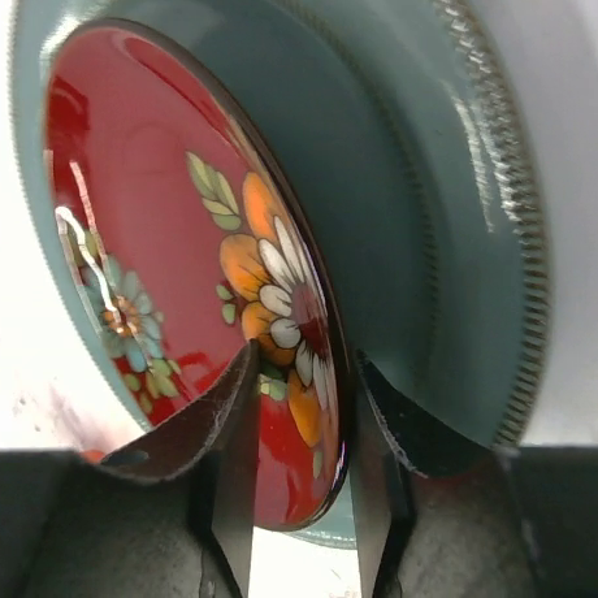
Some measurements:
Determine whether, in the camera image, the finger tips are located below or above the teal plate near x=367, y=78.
Below.

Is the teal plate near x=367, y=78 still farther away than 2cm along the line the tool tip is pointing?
Yes.

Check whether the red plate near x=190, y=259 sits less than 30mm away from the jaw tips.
No.

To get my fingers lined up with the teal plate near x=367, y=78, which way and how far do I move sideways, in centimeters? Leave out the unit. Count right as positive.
1.6

